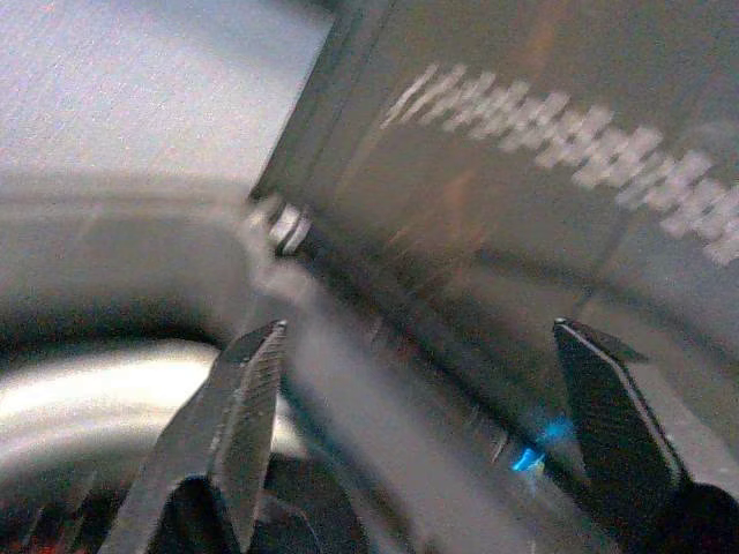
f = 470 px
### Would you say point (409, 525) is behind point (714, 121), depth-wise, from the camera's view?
yes

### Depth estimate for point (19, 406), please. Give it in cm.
27.5 cm

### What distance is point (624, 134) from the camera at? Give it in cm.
20.9 cm

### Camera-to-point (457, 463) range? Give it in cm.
23.6 cm

